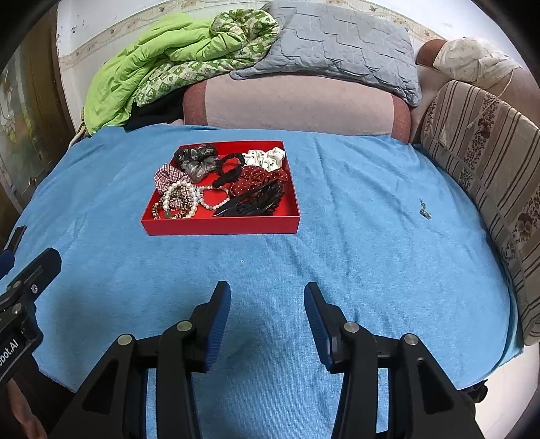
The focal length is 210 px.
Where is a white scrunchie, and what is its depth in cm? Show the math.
Location: (270, 160)
Endpoints: (245, 162), (283, 158)
Span in the image = √((283 − 245)² + (162 − 158)²) = 38 px
Actual span ≈ 7.3 cm
Distance from the camera = focal length × actual span ÷ span in the image = 210 × 7.3 ÷ 38 = 40.3 cm
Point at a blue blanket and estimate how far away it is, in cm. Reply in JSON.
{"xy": [400, 272], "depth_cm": 25.5}
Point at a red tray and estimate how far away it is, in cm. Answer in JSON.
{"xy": [286, 218], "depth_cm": 28.0}
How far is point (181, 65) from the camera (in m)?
0.48
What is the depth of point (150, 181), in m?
0.38
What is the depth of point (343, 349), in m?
0.07
